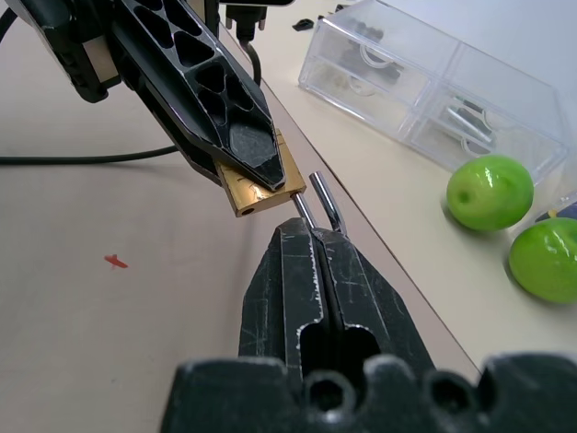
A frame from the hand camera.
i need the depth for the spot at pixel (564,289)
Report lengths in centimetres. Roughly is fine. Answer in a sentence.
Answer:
The estimated depth of the spot at pixel (564,289) from the camera is 31 cm.
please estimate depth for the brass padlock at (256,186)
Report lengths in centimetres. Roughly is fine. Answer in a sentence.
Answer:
The brass padlock at (256,186) appears at a camera distance of 11 cm.
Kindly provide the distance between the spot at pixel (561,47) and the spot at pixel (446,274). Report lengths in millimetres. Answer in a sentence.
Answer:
Measured in 3D, the distance from the spot at pixel (561,47) to the spot at pixel (446,274) is 425 mm.
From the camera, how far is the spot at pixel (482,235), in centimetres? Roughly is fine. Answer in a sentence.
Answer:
The camera is separated from the spot at pixel (482,235) by 38 cm.
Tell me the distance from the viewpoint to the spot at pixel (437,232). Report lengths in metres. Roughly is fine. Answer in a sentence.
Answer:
The z-distance from the camera to the spot at pixel (437,232) is 0.36 m.
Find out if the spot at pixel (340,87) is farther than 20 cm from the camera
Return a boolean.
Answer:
true
